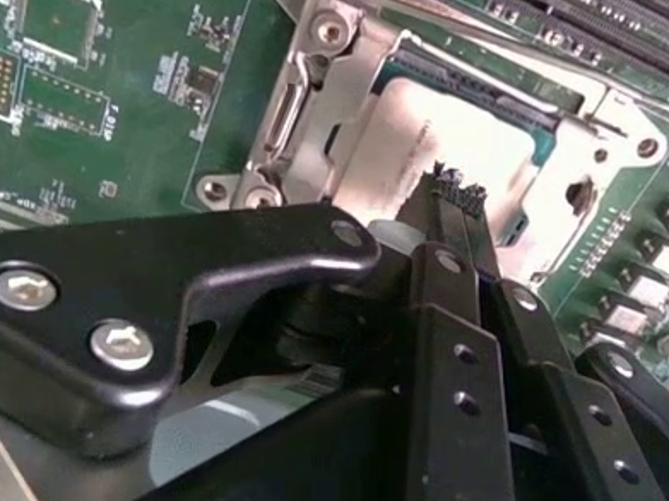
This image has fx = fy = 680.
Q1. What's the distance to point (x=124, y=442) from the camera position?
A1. ~7.2 centimetres.

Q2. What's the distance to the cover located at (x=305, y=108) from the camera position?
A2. ~15.9 centimetres.

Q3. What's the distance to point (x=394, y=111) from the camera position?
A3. ~15.5 centimetres.

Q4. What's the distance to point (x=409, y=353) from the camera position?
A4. ~9.2 centimetres.

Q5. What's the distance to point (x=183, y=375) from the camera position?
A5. ~9.7 centimetres.

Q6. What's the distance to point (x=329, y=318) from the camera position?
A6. ~11.2 centimetres.

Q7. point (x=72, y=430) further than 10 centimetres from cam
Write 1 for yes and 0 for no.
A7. 0

